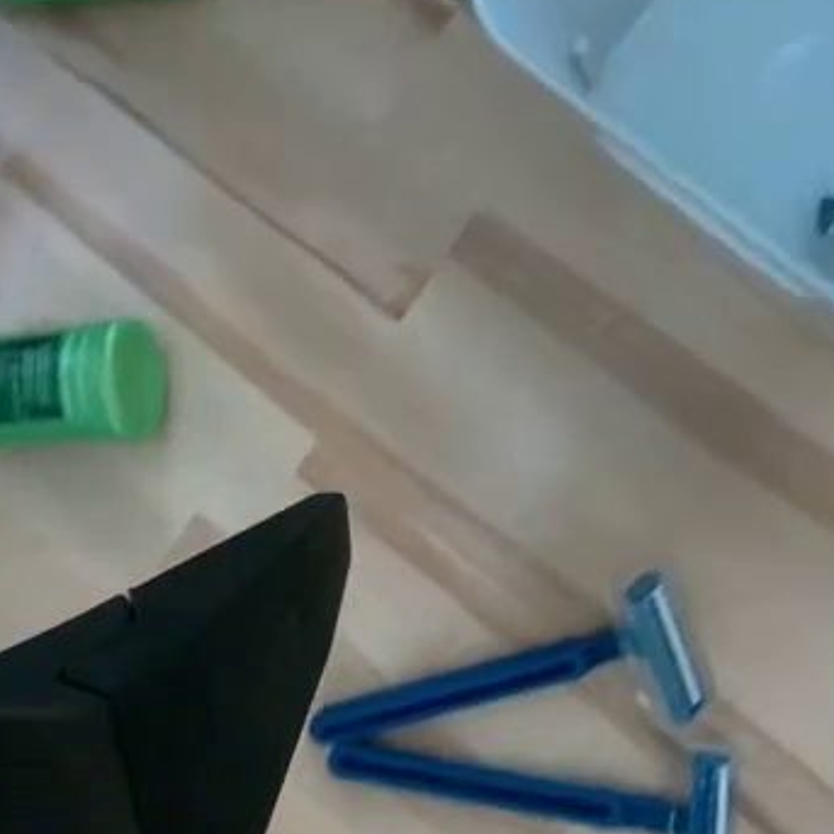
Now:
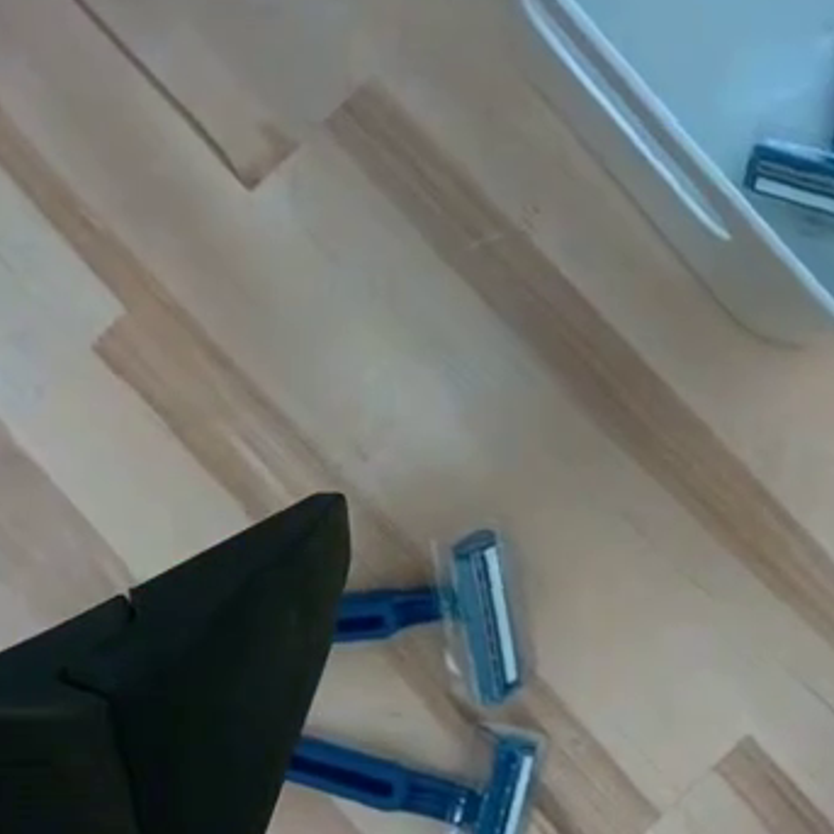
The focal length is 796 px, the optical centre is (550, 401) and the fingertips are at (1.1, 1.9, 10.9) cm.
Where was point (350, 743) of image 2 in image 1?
[566, 776]
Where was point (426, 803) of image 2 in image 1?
[643, 818]
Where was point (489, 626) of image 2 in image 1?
[669, 657]
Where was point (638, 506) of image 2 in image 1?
[782, 531]
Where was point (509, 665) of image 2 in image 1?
[691, 689]
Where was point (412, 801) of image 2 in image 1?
[629, 818]
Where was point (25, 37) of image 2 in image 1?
[205, 236]
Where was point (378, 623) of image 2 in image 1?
[569, 668]
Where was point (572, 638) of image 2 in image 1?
[744, 656]
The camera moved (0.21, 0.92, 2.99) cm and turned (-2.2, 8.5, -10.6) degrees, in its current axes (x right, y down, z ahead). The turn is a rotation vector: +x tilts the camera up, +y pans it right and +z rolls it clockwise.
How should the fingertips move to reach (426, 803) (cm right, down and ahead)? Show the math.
Match in image 1: (643, 818)
Lens distortion: small
Corrected for the turn = (643, 818) rotated by (2.2, -8.5, 10.6) degrees = (451, 779)
Shift in x = 451 − 426 = 25 px
Pixels from centre = 451 − 550 = -99 px
Depth = (focal length × move right − pixels from centre × move ahead) ÷ shift = (796 × 0.21 − (-99) × 2.99) ÷ 25 = (167.16 − (-296.01)) ÷ 25 = 463.17 ÷ 25 = 18.5 cm
Right of the camera = (x − centre x) × depth ÷ focal length = (426 − 550) × 18.5 ÷ 796 = -2.9 cm
Down from the camera = (y − centre y) × depth ÷ focal length = (803 − 401) × 18.5 ÷ 796 = 9.3 cm
From the fingertips = (right, down, depth) − fingertips = (-2.9, 9.3, 18.5) − (1.1, 1.9, 10.9) = (-4.0, 7.4, 7.6) cm
Would the fingertips close on that exact spot? no
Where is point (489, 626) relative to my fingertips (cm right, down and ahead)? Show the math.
Match in image 1: (669, 657)
Lens distortion: small
Corrected for the turn = (669, 657) rotated by (2.2, -8.5, 10.6) degrees = (505, 629)
Shift in x = 505 − 489 = 16 px
Pixels from centre = 505 − 550 = -45 px
Depth = (focal length × move right − pixels from centre × move ahead) ÷ shift = (796 × 0.21 − (-45) × 2.99) ÷ 16 = (167.16 − (-134.55)) ÷ 16 = 301.71 ÷ 16 = 18.9 cm
Right of the camera = (x − centre x) × depth ÷ focal length = (489 − 550) × 18.9 ÷ 796 = -1.4 cm
Down from the camera = (y − centre y) × depth ÷ focal length = (626 − 401) × 18.9 ÷ 796 = 5.3 cm
From the fingertips = (right, down, depth) − fingertips = (-1.4, 5.3, 18.9) − (1.1, 1.9, 10.9) = (-2.5, 3.4, 8.0) cm
Would the fingertips close on that exact spot? no
